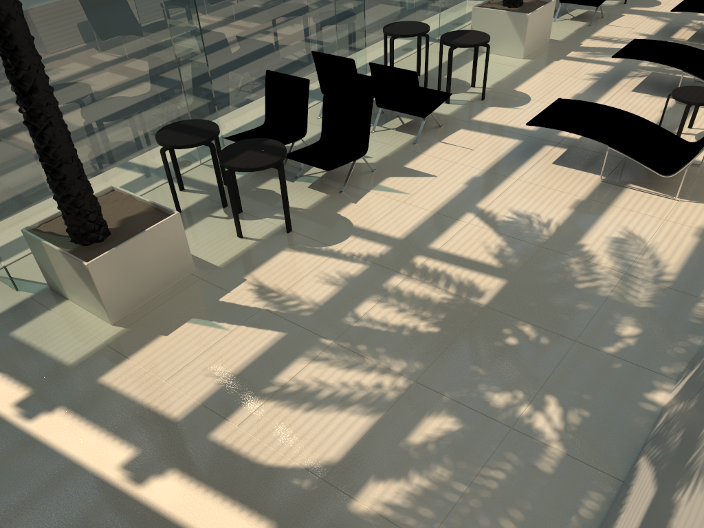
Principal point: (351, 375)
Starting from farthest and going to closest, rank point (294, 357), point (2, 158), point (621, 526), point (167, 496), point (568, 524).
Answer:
point (2, 158) > point (294, 357) > point (167, 496) > point (568, 524) > point (621, 526)

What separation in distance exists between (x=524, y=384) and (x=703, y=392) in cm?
136

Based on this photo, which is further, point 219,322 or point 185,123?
point 185,123

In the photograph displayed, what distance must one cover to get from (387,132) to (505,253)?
313cm

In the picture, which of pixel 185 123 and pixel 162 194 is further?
pixel 162 194

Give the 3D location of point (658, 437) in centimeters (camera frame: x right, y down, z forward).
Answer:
(195, 39, 381)

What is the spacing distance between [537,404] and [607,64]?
7595 millimetres

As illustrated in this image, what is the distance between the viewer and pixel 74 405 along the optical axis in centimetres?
466

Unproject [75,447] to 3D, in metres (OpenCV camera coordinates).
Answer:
(-2.01, 0.53, 4.35)

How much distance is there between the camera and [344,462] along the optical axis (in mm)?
4147

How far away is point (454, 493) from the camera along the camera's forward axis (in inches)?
154

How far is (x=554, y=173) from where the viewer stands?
6956 millimetres

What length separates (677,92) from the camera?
7178mm

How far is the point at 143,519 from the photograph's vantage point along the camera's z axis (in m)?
3.90

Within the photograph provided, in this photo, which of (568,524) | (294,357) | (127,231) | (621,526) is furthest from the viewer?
(127,231)

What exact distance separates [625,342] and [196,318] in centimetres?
365

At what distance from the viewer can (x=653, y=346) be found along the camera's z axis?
15.8ft

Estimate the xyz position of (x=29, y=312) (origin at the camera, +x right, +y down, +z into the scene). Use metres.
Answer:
(-2.98, -0.58, 5.54)

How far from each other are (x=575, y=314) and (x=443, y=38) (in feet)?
17.0

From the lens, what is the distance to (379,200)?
22.0 ft

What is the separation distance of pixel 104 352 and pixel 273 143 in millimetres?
2713

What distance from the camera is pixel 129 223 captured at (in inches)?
211

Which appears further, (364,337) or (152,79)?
(152,79)
